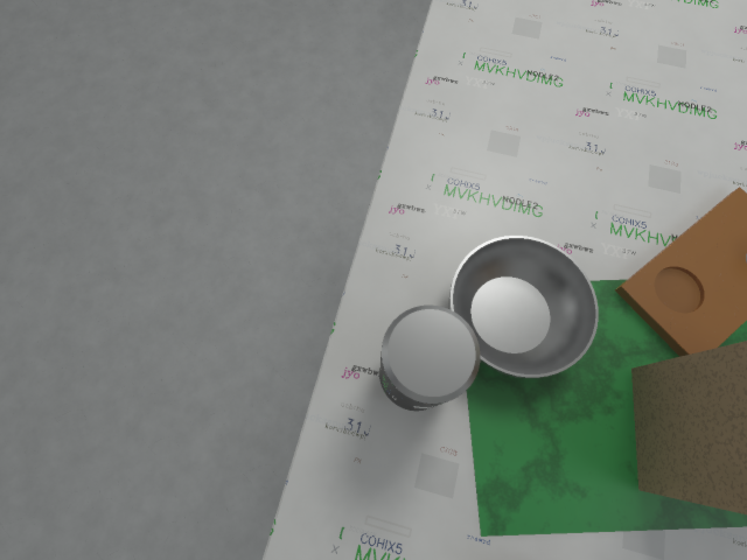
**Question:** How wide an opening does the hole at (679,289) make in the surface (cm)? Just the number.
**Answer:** 5

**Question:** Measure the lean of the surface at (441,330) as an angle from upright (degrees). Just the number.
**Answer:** 90

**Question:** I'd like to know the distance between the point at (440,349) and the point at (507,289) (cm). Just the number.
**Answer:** 17

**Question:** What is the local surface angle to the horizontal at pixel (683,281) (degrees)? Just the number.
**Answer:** 0

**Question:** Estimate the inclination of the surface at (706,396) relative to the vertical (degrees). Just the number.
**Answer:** 0

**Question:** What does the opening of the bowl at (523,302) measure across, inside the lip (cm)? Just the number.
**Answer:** 12

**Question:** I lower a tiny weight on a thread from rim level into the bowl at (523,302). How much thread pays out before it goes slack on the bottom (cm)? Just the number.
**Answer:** 4

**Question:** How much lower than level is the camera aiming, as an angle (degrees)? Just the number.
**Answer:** 71

